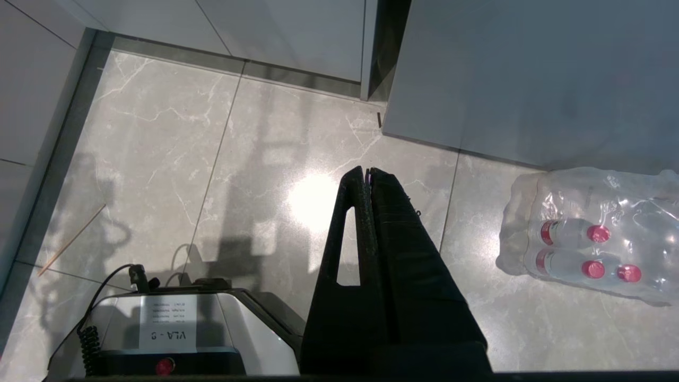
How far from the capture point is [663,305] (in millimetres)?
777

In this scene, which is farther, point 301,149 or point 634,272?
point 301,149

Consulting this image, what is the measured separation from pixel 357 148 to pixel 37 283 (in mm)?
889

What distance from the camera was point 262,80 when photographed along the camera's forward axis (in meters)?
0.90

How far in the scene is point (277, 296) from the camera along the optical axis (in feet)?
2.74

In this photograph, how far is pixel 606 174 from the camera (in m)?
0.67

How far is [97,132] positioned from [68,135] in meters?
0.08

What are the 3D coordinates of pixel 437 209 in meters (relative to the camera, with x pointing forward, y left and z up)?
(0.839, -0.241, -0.046)

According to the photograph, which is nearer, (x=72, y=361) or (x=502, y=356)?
(x=72, y=361)

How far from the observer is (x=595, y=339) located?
2.542ft

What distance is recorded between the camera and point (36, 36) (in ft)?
2.42

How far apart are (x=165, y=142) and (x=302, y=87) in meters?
0.39

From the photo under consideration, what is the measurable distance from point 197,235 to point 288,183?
26.6 centimetres

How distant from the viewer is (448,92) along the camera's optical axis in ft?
1.92

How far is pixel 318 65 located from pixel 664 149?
68.4 cm

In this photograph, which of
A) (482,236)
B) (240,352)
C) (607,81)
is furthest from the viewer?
(482,236)

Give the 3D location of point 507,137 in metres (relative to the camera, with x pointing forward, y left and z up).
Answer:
(0.697, -0.347, 0.111)

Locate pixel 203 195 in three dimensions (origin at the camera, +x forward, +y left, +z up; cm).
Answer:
(87.4, 34.7, -1.1)

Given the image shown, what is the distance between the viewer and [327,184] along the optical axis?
0.86m

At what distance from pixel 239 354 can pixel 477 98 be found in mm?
597

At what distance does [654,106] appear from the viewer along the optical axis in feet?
1.60

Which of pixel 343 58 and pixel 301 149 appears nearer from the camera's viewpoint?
pixel 343 58

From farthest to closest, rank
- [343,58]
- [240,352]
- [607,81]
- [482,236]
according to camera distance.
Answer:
[482,236] → [343,58] → [240,352] → [607,81]
